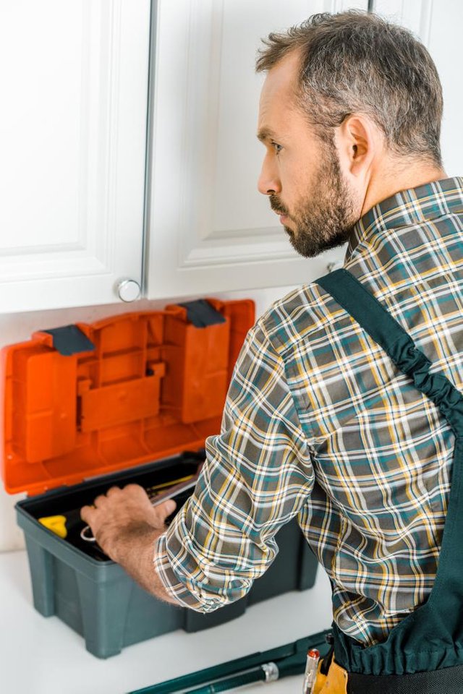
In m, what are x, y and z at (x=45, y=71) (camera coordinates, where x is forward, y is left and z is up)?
(1.12, 0.24, 0.35)

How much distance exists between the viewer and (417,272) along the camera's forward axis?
93 centimetres

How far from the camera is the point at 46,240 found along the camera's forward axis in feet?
3.90

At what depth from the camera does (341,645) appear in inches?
41.3

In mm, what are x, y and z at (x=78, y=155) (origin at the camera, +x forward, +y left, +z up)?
(1178, 207, 259)

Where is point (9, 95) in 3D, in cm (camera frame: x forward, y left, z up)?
(110, 28, 32)

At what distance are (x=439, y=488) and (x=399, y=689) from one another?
0.80ft

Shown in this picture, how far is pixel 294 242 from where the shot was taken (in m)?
1.11

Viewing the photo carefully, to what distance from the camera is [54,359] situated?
146cm

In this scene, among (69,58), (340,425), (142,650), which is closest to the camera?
(340,425)

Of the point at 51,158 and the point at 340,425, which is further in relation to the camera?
the point at 51,158

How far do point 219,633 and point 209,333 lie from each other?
0.54m

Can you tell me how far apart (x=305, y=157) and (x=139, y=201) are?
0.31 metres

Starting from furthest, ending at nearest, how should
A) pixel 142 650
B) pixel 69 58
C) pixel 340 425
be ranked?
pixel 142 650
pixel 69 58
pixel 340 425

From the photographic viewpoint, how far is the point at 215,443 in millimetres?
1002

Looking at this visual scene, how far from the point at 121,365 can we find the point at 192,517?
0.61 meters

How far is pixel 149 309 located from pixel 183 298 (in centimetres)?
9

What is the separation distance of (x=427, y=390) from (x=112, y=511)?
0.60 m

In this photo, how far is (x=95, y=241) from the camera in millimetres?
1230

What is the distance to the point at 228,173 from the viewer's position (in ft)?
4.33

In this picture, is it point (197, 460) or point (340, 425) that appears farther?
point (197, 460)

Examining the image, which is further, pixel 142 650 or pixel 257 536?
pixel 142 650

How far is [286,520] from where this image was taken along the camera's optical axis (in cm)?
101
